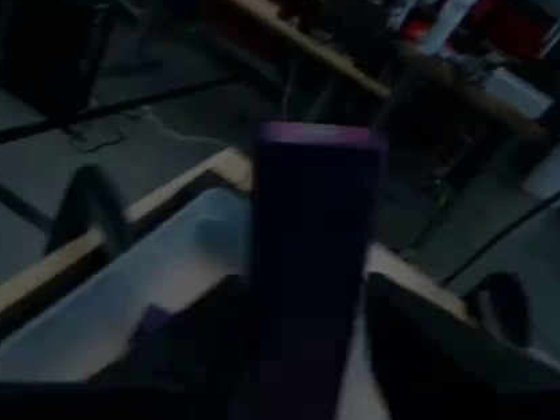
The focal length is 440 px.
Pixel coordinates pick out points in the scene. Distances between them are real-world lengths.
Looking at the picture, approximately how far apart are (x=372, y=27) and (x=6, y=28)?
67.53 inches

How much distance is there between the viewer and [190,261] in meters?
0.272

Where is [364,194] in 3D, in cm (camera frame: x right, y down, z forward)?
(1.6, -0.3, 8.6)

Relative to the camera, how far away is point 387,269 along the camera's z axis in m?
0.416

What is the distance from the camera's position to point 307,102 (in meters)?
2.689

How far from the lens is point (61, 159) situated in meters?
1.715

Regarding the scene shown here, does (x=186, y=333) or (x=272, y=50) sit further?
(x=272, y=50)

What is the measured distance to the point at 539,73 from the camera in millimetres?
2122

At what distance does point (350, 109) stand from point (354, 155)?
256.0 centimetres

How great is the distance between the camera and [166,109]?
8.025ft

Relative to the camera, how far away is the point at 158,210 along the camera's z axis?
0.308 metres

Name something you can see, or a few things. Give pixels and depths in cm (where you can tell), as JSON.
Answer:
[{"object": "dark purple block", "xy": [307, 268], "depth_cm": 9.1}, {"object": "clear tray", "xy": [85, 310]}]

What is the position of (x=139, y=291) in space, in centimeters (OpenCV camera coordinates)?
(-7.0, 4.0, 21.2)

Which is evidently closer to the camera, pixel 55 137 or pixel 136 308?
pixel 136 308

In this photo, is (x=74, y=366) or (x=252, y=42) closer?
(x=74, y=366)

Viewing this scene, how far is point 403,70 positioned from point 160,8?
1.521 meters

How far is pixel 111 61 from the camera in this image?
8.388 ft

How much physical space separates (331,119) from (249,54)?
1.076 m
